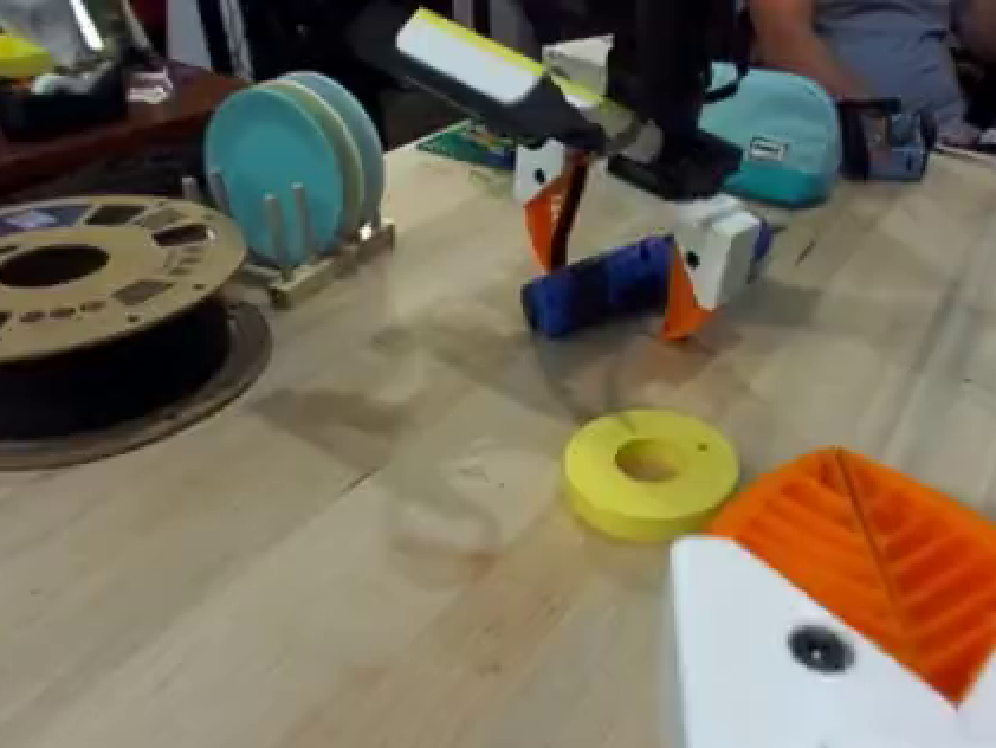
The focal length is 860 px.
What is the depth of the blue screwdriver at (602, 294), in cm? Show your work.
Physical size ≈ 4.2 cm
Edges: (591, 258), (611, 319)
Size in the image = √((611 - 591)² + (319 - 258)²) = 64 px
Distance from the camera = focal length · physical size / size in the image = 860 · 4.2 / 64 = 56.4 cm
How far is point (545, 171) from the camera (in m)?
0.539
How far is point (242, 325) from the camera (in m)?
0.555
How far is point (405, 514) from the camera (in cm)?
41.8
